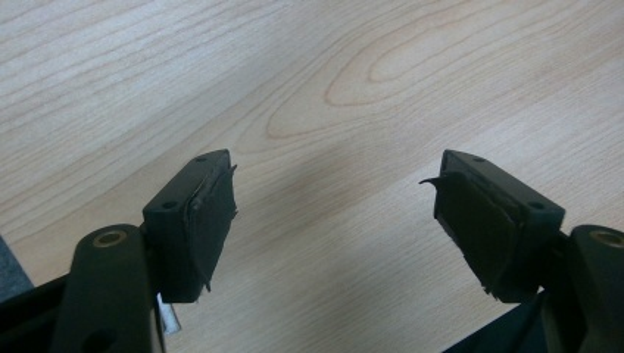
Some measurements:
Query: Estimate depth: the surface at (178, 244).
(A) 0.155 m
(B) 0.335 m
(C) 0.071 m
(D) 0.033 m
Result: (C)
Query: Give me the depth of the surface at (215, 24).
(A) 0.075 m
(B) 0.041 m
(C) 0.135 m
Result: (C)
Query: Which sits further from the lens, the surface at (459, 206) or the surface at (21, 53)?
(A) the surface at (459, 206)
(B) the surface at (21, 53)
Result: (B)
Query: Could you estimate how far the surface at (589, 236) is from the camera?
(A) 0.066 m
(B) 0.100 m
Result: (A)
